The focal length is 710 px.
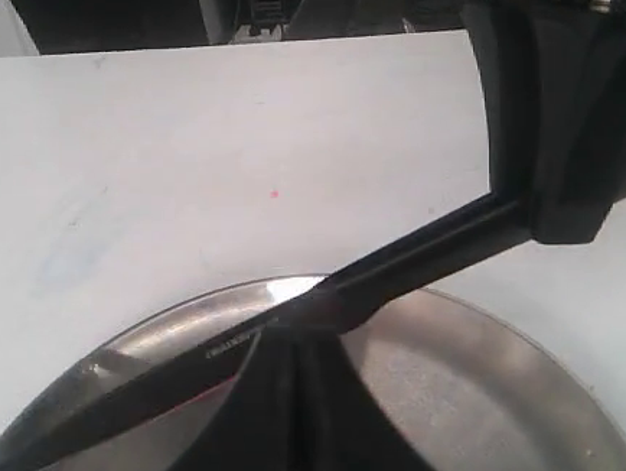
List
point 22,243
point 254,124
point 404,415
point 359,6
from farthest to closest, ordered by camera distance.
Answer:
point 359,6
point 254,124
point 22,243
point 404,415

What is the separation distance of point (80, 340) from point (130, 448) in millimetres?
88

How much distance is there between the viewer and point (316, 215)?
0.440 metres

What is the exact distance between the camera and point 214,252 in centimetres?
42.8

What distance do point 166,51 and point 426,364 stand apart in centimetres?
51.1

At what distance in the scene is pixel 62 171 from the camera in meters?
0.544

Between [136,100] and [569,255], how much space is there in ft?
1.353

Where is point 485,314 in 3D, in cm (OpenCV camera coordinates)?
(7.8, 3.5, 32.9)

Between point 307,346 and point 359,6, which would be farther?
point 359,6

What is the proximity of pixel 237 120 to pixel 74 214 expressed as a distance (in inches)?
5.99

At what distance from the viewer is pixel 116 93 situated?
2.155 ft

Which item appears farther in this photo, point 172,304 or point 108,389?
point 172,304

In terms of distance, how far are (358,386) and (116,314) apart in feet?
1.058

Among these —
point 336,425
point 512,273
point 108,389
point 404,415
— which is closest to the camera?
point 336,425

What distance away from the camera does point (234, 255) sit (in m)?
0.422

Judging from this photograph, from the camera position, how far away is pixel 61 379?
0.336m

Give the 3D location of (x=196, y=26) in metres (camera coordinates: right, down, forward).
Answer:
(-0.460, -0.826, 2.759)

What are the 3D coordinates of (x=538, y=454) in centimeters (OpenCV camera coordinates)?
(8.6, 8.3, 28.2)

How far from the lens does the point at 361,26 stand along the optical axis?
2.753 meters

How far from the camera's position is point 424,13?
276.0 cm

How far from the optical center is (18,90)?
70.2 cm

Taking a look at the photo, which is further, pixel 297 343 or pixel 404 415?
pixel 404 415

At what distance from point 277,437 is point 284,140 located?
0.454 m
